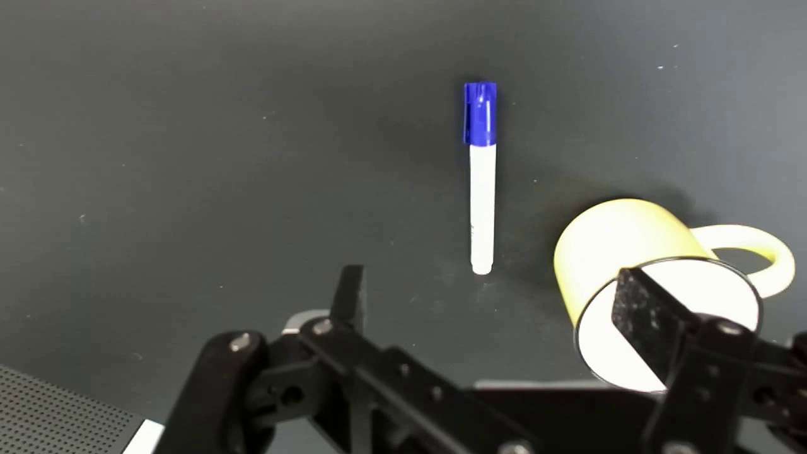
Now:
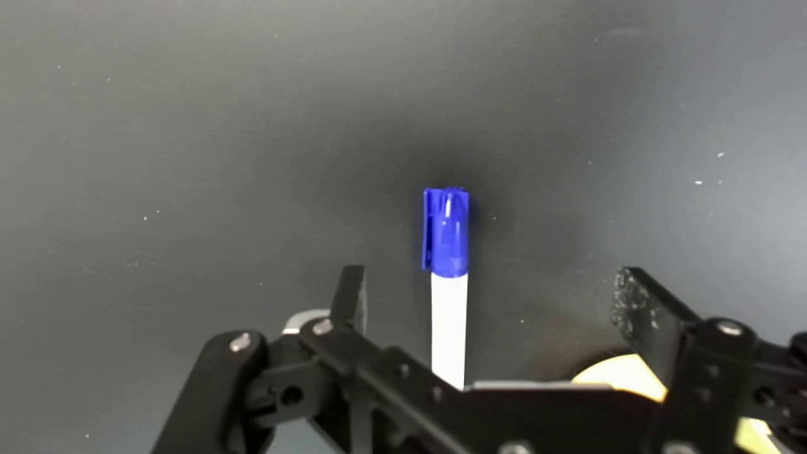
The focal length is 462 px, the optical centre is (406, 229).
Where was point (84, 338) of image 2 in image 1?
[221, 212]
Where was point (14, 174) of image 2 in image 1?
[171, 91]
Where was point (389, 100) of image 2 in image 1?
[438, 18]
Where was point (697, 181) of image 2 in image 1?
[660, 65]
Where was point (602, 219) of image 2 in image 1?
[592, 98]
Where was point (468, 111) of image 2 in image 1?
[494, 23]
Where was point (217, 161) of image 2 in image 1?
[315, 72]
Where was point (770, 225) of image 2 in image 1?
[713, 95]
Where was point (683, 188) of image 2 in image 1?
[650, 71]
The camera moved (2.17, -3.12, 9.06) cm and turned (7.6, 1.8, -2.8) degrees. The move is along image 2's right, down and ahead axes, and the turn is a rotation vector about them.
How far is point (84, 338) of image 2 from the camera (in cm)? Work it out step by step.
Same point in image 1: (221, 212)
Lens distortion: small
Corrected for the turn = (221, 212) rotated by (-7.6, -1.8, 2.8) degrees = (203, 264)
Parallax in x = 203 - 84 = 119 px
Pixels from centre = 203 - 406 = -203 px
Depth = (focal length * move right - pixels from centre * move ahead) / parallax = (462 * 2.17 - (-203) * 9.06) / 119 = (1002.54 - (-1839.18)) / 119 = 2841.72 / 119 = 23.9 cm
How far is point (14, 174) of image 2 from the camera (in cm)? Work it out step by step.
Same point in image 1: (171, 91)
Lens distortion: small
Corrected for the turn = (171, 91) rotated by (-7.6, -1.8, 2.8) degrees = (166, 143)
Parallax in x = 166 - 14 = 152 px
Pixels from centre = 166 - 406 = -240 px
Depth = (focal length * move right - pixels from centre * move ahead) / parallax = (462 * 2.17 - (-240) * 9.06) / 152 = (1002.54 - (-2174.4)) / 152 = 3176.94 / 152 = 20.9 cm
